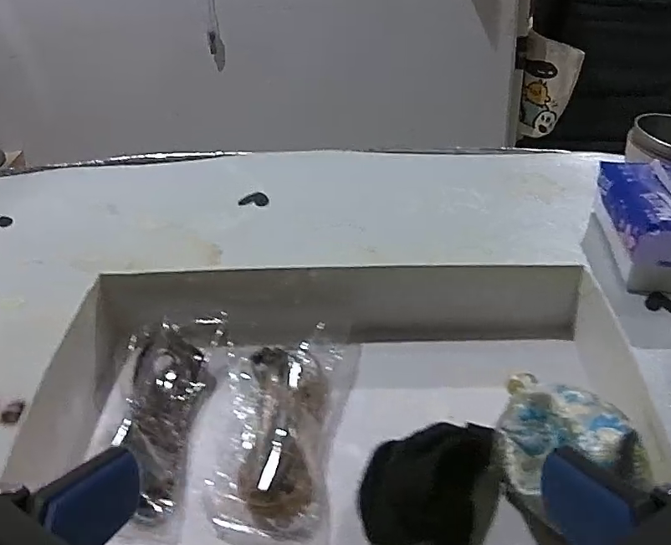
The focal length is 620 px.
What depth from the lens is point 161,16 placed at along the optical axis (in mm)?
1116

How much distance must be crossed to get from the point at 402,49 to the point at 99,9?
0.61 m

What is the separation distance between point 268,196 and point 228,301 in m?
0.19

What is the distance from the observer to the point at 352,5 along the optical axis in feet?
3.62

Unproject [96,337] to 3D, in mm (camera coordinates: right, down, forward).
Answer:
(-152, 41, 376)

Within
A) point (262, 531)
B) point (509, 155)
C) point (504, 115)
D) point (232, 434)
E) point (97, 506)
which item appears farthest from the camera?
point (504, 115)

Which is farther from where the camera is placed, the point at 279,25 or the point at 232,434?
the point at 279,25

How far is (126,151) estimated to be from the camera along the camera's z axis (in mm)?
1279

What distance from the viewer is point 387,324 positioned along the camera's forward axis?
399mm

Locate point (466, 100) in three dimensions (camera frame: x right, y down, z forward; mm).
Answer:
(264, -350, 1216)

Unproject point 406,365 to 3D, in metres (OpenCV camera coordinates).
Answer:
(0.043, 0.057, 0.378)

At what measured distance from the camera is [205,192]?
573 millimetres

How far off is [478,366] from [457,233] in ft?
0.52

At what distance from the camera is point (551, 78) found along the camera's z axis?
1216 mm

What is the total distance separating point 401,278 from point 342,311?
1.70 inches

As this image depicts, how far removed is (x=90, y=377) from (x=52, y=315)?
101 mm

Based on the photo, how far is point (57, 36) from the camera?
1.13 m

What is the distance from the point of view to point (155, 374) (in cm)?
35.5

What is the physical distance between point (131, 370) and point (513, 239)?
0.31m

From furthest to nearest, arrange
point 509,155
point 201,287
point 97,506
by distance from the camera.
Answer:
1. point 509,155
2. point 201,287
3. point 97,506

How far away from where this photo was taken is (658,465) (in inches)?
10.34

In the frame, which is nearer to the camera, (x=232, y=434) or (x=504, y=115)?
(x=232, y=434)

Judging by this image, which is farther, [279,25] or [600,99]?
[600,99]
